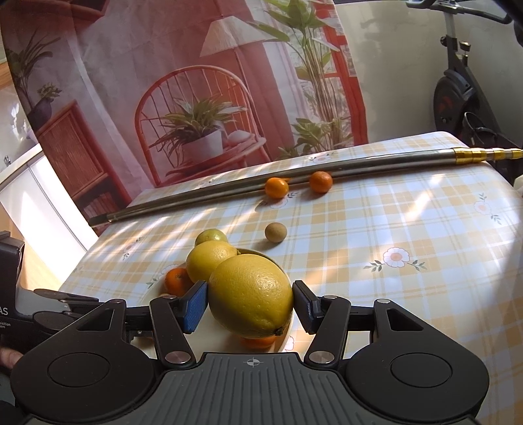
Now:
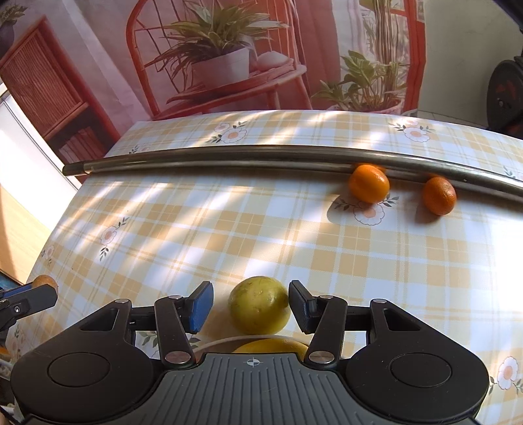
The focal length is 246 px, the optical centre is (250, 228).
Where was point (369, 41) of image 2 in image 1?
[311, 106]
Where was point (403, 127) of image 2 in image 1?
[314, 158]
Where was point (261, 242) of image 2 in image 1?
[218, 228]
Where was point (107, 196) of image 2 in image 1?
[126, 230]
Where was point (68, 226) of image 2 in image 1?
[96, 251]
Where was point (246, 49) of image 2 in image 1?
[219, 131]
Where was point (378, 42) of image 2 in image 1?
[319, 106]
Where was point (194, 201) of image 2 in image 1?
[184, 220]
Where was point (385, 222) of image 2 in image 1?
[287, 204]
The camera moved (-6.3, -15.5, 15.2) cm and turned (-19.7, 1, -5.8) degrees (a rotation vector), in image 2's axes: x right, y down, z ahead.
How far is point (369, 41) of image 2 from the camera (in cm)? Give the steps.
Same point in image 1: (311, 106)
Lens distortion: too large to triangulate
Estimated depth ≈ 49.0 cm
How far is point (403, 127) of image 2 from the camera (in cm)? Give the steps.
Same point in image 1: (314, 158)
Lens distortion: too large to triangulate
Estimated depth ≈ 27.4 cm
